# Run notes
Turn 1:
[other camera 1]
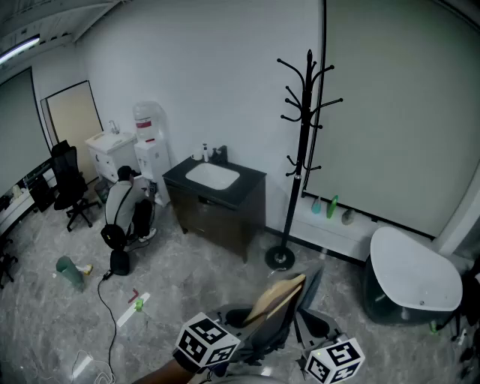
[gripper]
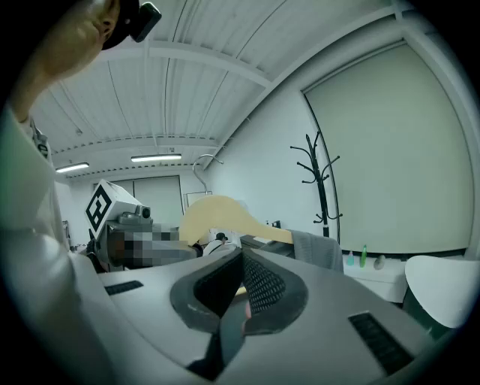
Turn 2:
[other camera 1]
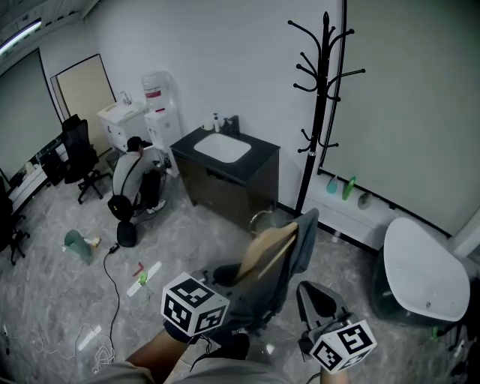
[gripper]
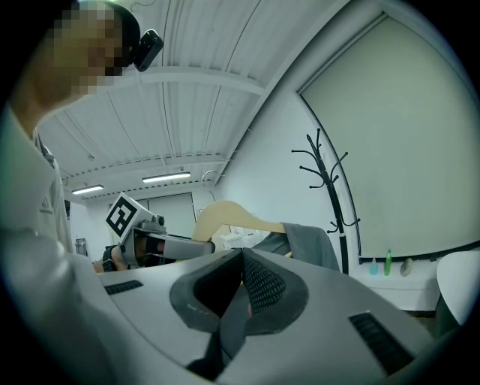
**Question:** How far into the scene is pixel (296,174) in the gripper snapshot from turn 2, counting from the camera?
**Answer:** 1.24 meters

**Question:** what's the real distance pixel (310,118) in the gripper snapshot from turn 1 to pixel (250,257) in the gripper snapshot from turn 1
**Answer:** 1.48 meters

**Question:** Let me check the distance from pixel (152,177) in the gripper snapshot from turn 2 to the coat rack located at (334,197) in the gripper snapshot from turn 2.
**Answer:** 3.21 meters

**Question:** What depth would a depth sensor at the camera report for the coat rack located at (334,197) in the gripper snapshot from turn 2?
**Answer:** 0.65 meters

